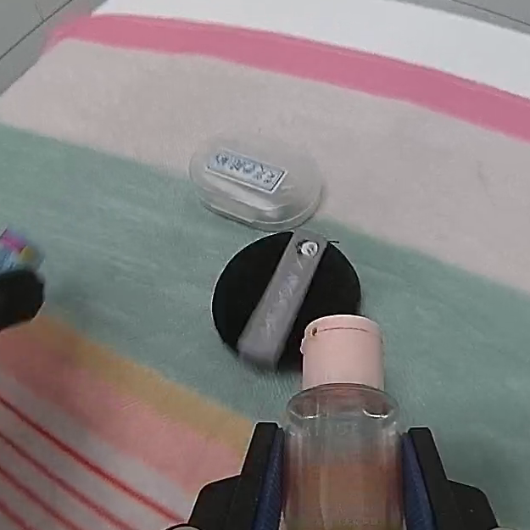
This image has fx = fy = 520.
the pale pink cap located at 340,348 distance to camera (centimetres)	12.1
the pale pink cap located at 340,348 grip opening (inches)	0.8
